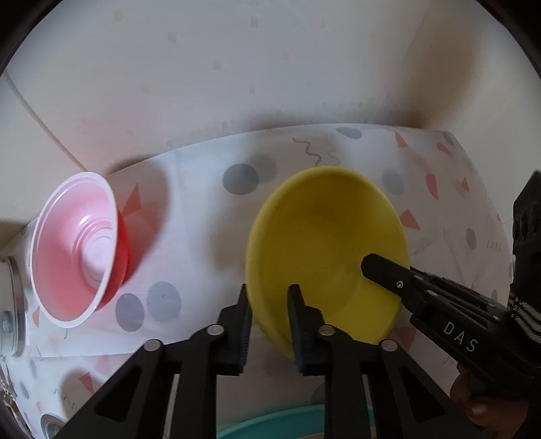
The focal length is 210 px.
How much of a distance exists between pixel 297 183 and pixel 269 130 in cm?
9.3

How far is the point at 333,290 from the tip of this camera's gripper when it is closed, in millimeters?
45

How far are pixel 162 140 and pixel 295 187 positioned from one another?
0.426ft

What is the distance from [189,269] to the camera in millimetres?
131

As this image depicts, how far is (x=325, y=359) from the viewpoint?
0.206 ft

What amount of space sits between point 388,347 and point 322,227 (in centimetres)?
9.4

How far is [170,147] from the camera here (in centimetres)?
16.3

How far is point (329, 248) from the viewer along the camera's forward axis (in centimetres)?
14.0

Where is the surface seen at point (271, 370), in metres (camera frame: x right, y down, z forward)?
(0.002, 0.086, 0.115)

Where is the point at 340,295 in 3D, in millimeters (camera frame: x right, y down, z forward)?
(50, 40, 134)

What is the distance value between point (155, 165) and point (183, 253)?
86 millimetres

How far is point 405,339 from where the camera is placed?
4.89 inches

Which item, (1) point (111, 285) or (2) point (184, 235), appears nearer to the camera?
(1) point (111, 285)

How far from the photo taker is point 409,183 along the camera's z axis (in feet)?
0.55

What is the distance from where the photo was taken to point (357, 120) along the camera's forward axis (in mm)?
208

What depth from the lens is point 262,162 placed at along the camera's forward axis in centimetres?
16.0

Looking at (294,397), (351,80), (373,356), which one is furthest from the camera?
(351,80)

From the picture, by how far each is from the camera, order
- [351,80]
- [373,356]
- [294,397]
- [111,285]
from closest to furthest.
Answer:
1. [373,356]
2. [111,285]
3. [294,397]
4. [351,80]

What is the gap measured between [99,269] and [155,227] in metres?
0.06

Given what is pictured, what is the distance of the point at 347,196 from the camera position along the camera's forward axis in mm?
129

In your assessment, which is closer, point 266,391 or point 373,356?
point 373,356

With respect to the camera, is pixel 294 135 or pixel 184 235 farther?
pixel 294 135

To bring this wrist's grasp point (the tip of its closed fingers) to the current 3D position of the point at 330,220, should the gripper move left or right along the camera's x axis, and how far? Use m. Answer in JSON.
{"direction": "right", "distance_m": 0.043}

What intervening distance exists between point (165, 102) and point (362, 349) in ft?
0.64

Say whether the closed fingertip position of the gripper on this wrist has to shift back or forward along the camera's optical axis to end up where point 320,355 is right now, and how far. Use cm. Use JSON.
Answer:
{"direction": "back", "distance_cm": 6.6}

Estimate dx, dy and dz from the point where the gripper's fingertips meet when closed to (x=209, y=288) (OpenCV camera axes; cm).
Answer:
(-3.8, -0.2, -0.2)

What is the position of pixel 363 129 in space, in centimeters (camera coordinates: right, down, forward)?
(10.2, -11.5, 18.4)
